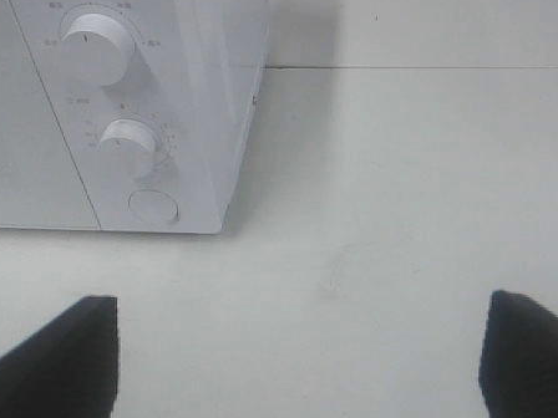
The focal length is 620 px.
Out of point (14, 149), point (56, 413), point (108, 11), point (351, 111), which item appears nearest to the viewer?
point (56, 413)

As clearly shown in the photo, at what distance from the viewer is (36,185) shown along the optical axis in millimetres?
435

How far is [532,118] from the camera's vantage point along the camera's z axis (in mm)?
534

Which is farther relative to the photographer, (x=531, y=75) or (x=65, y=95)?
(x=531, y=75)

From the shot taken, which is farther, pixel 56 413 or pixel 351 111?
pixel 351 111

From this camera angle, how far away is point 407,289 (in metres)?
0.421

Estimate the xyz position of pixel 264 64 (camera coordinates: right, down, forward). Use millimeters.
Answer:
(-14, -141, 598)

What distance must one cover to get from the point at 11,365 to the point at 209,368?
1.020 ft

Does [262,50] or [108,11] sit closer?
[108,11]

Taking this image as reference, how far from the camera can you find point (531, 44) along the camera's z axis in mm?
603

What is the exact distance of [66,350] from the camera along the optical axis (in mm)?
97

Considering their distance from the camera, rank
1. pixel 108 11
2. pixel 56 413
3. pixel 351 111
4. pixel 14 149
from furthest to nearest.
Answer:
pixel 351 111, pixel 14 149, pixel 108 11, pixel 56 413

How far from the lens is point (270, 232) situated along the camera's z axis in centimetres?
46.8

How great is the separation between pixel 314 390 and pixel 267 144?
0.230 meters

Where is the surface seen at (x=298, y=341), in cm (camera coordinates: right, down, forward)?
(1.2, 8.4, 40.1)

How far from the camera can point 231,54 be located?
1.473 feet

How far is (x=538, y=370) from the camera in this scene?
3.86 inches

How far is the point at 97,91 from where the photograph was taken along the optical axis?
1.212 ft

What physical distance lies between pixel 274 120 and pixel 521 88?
229mm

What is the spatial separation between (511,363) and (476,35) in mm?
574

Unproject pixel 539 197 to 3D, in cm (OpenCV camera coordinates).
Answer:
(19.9, -0.9, 47.1)

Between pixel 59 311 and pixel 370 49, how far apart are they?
15.10 inches

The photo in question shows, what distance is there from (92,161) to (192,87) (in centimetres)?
9.4
